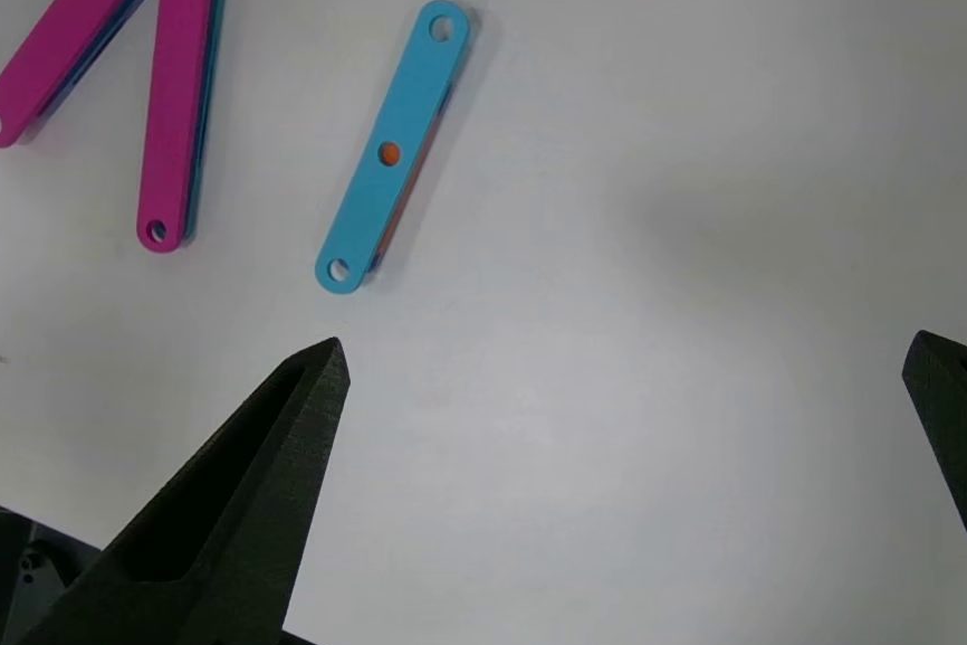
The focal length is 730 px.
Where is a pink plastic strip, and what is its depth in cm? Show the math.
Pixel: (11, 115)
Opposite edges: (27, 37), (71, 70)
Apparent size = sqrt((71 - 27)^2 + (70 - 37)^2) = 55 px
Real size: about 2.2 cm
Distance from the camera = focal length * real size / apparent size = 730 * 2.2 / 55 = 29.2 cm
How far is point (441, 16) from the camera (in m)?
0.271
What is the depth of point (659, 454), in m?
0.300
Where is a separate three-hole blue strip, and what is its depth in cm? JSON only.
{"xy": [428, 67], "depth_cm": 27.5}
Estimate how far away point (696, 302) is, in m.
0.287
